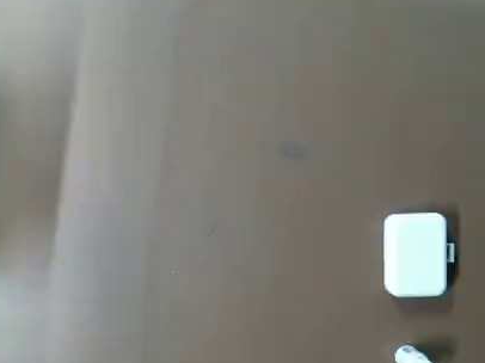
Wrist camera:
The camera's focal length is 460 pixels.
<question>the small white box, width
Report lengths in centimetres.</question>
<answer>Somewhere near 7.9 centimeters.</answer>
